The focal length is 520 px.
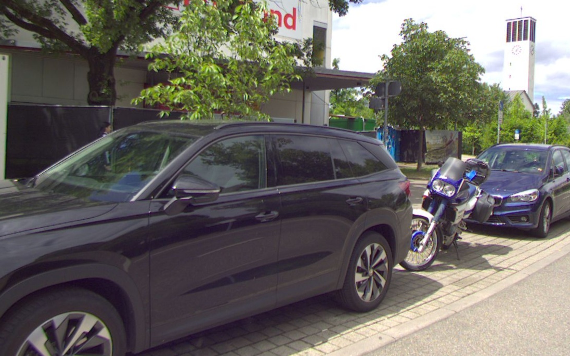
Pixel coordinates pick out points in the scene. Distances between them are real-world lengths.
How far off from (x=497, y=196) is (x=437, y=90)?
15430mm

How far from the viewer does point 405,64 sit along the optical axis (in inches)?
843

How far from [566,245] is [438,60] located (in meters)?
14.6

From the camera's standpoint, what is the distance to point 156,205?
3100mm

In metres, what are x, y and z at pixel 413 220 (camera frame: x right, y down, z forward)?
(1.29, 0.41, 5.17)

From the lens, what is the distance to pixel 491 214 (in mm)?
7245

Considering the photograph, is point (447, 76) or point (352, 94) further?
point (352, 94)

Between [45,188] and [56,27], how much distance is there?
15.3m

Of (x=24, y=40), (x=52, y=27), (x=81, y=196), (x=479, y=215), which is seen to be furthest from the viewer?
(x=24, y=40)

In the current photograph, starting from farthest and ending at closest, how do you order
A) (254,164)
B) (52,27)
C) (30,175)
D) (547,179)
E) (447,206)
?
(52,27) > (547,179) > (447,206) > (254,164) > (30,175)

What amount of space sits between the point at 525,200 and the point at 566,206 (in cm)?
167

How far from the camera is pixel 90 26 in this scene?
10.1 m

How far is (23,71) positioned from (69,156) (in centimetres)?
2075

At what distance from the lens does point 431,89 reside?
20.7 m

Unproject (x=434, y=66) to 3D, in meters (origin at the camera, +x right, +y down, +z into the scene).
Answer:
(6.45, -4.61, 21.86)

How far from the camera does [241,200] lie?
3.52m

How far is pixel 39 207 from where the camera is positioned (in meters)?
2.79

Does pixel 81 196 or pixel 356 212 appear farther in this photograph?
pixel 356 212

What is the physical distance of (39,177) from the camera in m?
3.94

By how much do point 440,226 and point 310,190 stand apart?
9.35 ft

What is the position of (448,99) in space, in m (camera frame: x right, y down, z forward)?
(6.74, -3.11, 20.98)

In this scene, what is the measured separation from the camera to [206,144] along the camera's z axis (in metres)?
3.53
